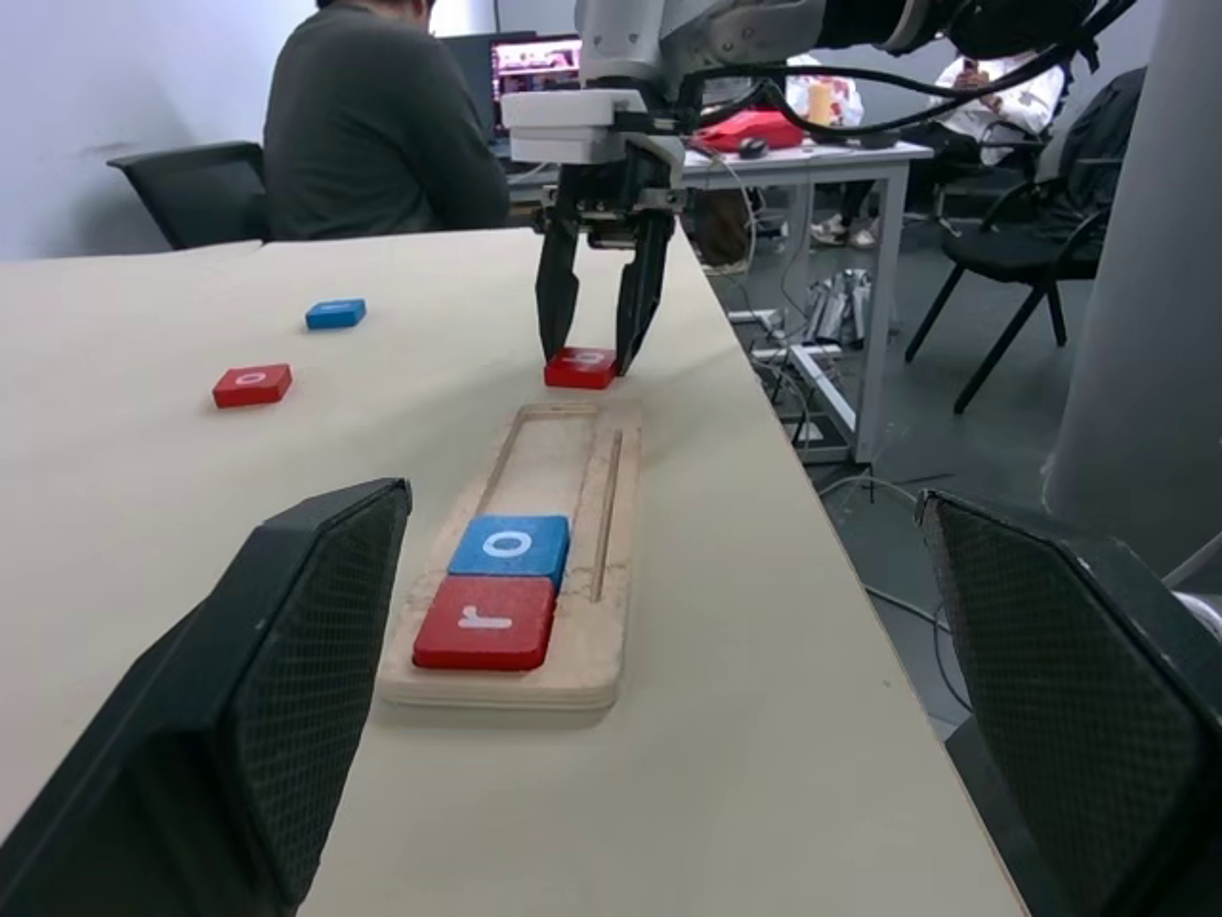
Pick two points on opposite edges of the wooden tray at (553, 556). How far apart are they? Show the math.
Physical size ≈ 5.8 cm
Edges: (434, 547), (629, 562)
Size in pixels = √((629 - 434)² + (562 - 547)²) = 196 px
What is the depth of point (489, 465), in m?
0.27
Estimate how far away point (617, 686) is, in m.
0.17
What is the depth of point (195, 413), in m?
0.35
